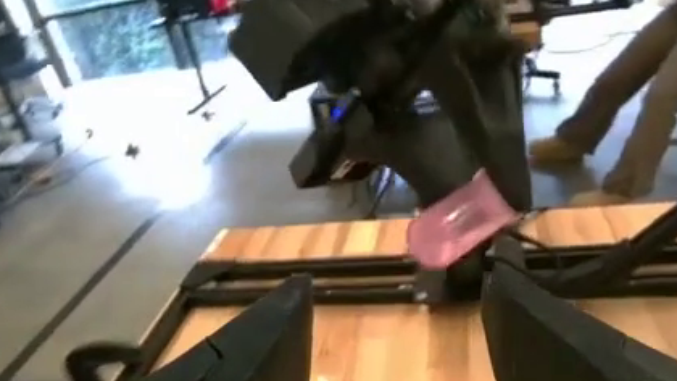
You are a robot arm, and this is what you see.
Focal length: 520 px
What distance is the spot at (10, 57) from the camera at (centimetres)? Depth: 397.6 cm.
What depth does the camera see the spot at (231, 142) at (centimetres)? Looks like 374.4 cm.
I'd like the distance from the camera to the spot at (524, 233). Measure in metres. Estimated at 0.689 m.
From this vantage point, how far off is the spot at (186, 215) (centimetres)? Looks like 287.4 cm.
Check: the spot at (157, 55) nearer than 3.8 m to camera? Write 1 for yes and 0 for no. 0
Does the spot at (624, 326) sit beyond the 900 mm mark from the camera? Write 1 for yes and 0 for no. 0
